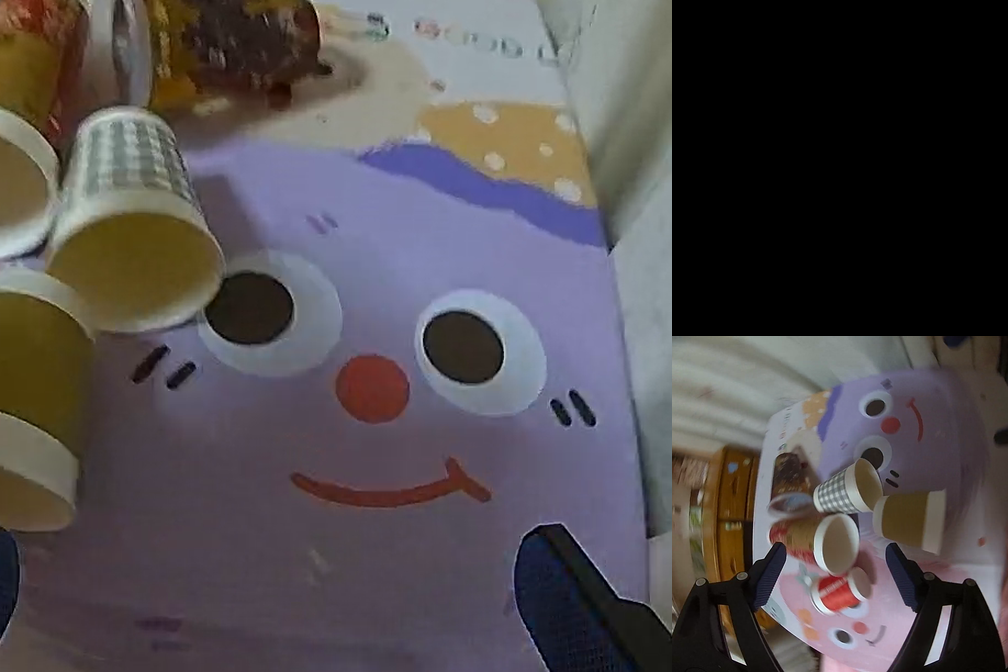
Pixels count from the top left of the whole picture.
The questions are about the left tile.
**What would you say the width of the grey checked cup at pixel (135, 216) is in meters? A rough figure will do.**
0.07 m.

